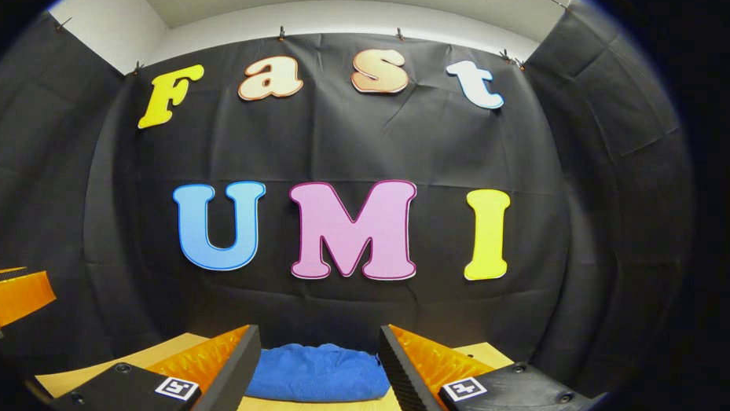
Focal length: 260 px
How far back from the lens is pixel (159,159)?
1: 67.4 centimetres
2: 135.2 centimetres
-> 1
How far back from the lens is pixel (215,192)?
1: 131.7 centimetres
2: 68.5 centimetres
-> 2
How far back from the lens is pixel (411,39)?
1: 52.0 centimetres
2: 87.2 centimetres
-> 2
